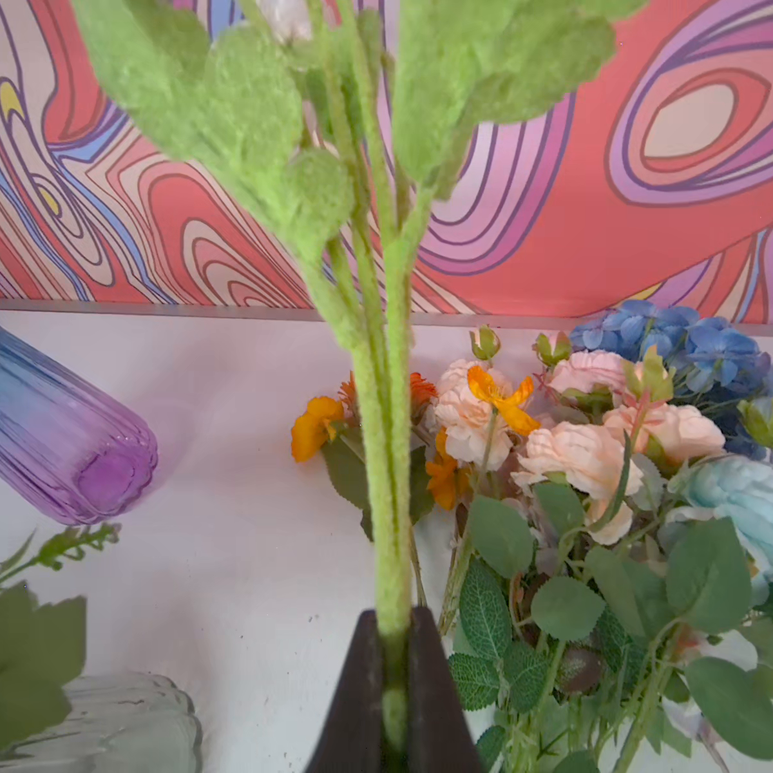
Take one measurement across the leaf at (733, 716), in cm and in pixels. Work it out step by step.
Physical size ≈ 2.5 cm
Opposite edges: (716, 730), (763, 693)
Apparent size = √((763 − 716)² + (730 − 693)²) = 60 px
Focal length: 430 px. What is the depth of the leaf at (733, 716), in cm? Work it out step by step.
Depth = focal length × physical size ÷ apparent size = 430 × 2.5 ÷ 60 = 17.9 cm
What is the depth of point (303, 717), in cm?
29.6
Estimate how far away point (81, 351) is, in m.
0.55
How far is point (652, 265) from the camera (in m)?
0.44
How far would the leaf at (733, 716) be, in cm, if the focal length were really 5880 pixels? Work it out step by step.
Depth = focal length × physical size ÷ apparent size = 5880 × 2.5 ÷ 60 = 245.0 cm
